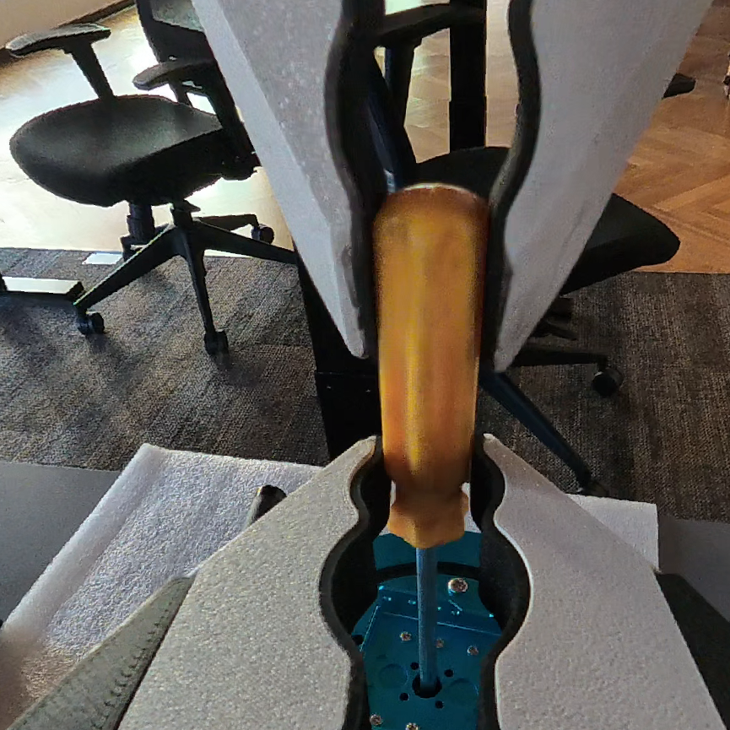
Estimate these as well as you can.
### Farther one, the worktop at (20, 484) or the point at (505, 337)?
Farther: the worktop at (20, 484)

